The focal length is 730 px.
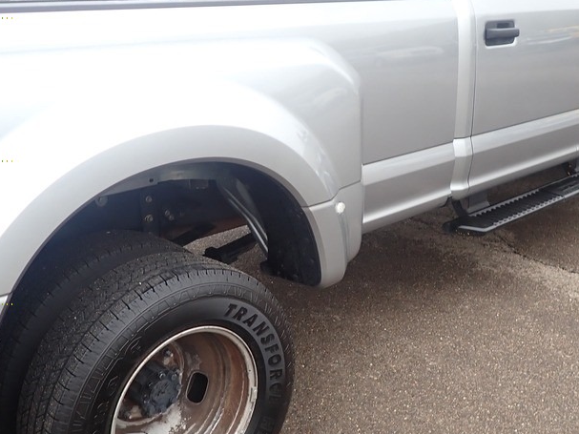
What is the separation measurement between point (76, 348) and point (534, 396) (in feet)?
5.63

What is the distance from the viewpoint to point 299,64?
7.00 ft

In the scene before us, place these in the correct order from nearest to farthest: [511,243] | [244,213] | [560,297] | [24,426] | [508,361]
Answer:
[24,426], [244,213], [508,361], [560,297], [511,243]

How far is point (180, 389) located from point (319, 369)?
0.90m

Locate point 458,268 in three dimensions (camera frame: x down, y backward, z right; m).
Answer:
(0.27, -3.85, 0.89)

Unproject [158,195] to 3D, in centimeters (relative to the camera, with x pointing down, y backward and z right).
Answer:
(-7, -234, -42)

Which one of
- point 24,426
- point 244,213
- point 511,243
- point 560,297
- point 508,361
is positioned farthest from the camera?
point 511,243

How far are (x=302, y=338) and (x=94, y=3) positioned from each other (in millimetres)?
1774

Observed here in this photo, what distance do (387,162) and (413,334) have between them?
901mm

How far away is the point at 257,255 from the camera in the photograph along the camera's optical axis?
13.2 ft

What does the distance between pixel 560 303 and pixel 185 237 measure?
1831 mm

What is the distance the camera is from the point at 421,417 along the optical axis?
257cm

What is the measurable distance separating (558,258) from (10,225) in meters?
3.19

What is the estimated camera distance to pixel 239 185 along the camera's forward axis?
2272 mm

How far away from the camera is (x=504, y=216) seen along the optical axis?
3303mm

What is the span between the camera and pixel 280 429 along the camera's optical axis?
7.73 feet

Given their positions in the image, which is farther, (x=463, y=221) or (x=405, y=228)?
(x=405, y=228)

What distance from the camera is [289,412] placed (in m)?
2.63

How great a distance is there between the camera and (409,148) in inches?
106

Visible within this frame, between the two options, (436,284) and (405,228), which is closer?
(436,284)

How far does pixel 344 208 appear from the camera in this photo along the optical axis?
2.39 m

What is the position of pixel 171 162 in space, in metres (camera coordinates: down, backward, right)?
(-0.13, -1.81, -0.29)
